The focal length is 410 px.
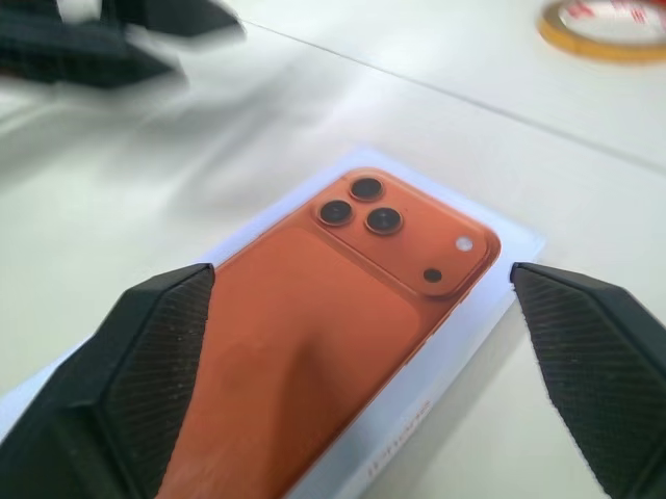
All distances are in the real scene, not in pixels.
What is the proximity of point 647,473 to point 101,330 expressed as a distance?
89 millimetres

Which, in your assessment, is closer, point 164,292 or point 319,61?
point 164,292

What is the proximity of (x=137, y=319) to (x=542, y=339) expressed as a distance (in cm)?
8.1

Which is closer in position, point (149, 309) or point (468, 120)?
point (149, 309)

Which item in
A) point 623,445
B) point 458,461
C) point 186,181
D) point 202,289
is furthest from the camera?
point 186,181

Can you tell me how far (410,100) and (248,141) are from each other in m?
0.11

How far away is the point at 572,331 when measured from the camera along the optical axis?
0.08m

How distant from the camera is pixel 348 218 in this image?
0.17m

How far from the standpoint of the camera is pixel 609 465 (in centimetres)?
6.8

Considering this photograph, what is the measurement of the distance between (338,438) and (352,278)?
5.6 centimetres

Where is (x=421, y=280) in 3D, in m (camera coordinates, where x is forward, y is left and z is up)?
(0.151, -0.035, -0.011)

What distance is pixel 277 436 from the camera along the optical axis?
0.377ft

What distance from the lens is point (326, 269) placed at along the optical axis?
0.511 ft

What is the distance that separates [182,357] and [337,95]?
24.6 centimetres

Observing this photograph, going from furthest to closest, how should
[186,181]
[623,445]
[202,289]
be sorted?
[186,181], [202,289], [623,445]

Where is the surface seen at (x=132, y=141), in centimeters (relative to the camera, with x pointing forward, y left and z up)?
(26.4, 12.6, 6.9)

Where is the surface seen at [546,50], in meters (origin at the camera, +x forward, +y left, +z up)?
(0.306, -0.165, 0.150)

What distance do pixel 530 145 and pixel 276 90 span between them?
0.17 meters

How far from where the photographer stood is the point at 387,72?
1.001 ft

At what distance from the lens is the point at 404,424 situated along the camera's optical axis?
0.12 metres

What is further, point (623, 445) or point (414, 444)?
point (414, 444)

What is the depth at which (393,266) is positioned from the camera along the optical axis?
0.15 meters

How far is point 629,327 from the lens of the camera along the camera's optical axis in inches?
2.60
